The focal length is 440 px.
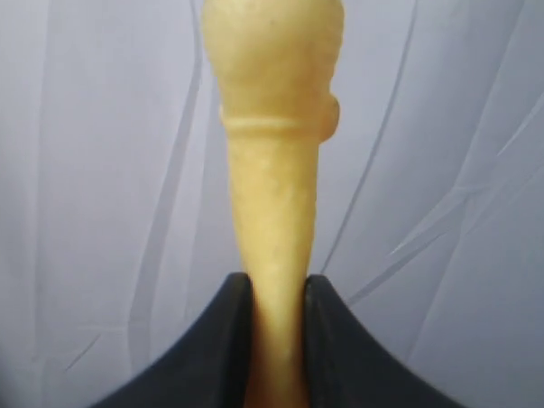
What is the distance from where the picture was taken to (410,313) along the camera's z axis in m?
0.50

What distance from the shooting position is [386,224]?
0.44 m

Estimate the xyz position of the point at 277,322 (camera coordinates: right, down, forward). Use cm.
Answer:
(0.1, 2.8, 10.5)

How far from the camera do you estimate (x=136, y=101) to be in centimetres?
37.5

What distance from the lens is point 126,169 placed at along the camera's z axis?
1.308 feet

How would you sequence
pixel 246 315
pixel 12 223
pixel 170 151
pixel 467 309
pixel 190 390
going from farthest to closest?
1. pixel 467 309
2. pixel 12 223
3. pixel 170 151
4. pixel 246 315
5. pixel 190 390

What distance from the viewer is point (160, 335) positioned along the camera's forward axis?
0.48 m

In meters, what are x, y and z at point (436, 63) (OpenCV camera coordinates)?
(0.140, -0.120, 0.377)

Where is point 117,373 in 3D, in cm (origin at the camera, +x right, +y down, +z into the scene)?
(-16.9, 18.5, 50.0)

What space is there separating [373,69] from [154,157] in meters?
0.20

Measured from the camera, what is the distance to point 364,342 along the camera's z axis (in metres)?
0.09

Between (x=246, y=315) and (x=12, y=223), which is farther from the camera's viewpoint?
(x=12, y=223)

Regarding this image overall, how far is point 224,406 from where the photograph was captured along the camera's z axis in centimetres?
6.7

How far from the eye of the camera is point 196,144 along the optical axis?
15.44 inches

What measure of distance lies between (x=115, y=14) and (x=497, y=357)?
0.54m

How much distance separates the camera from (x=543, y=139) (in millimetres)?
418

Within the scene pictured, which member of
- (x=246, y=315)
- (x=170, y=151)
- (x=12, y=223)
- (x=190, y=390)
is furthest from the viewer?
(x=12, y=223)

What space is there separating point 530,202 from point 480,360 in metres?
0.20

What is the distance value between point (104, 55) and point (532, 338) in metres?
0.54

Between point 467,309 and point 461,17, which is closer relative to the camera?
point 461,17

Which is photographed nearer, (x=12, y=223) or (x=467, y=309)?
(x=12, y=223)

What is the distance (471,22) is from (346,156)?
0.15 metres

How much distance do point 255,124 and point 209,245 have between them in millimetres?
344
